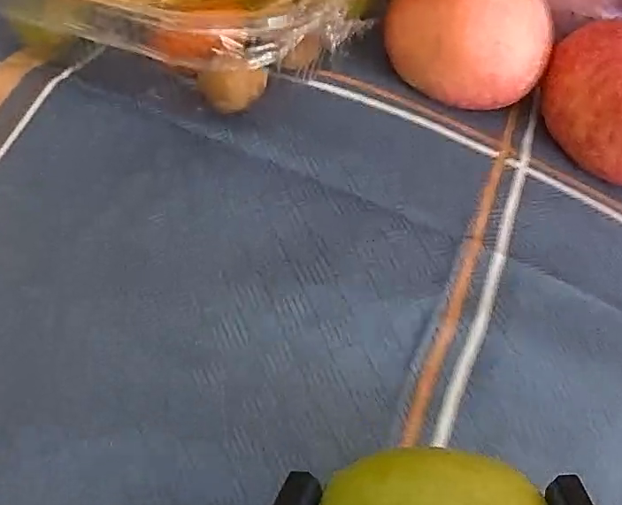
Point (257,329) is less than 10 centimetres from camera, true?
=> No.
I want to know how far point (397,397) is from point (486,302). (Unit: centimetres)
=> 4.6 centimetres.
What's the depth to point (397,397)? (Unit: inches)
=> 6.2 inches.
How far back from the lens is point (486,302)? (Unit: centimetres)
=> 17.4 centimetres.
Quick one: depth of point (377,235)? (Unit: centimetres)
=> 18.5 centimetres.
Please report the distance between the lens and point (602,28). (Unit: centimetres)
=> 19.0 centimetres.
